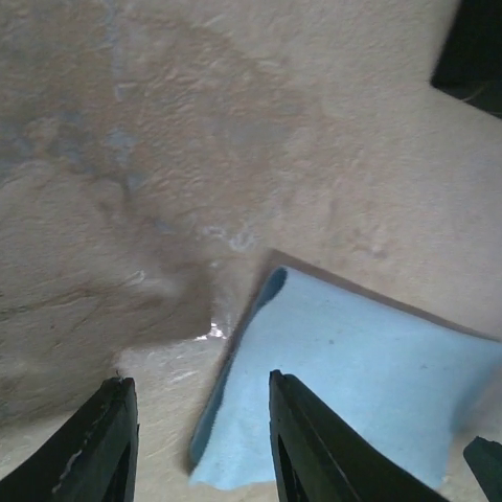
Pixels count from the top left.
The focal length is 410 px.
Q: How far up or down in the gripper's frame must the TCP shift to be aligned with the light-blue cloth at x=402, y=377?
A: Down: 3.4 centimeters
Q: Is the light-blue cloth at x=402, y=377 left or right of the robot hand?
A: Right
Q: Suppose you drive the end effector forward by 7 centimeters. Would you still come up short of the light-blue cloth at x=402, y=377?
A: No
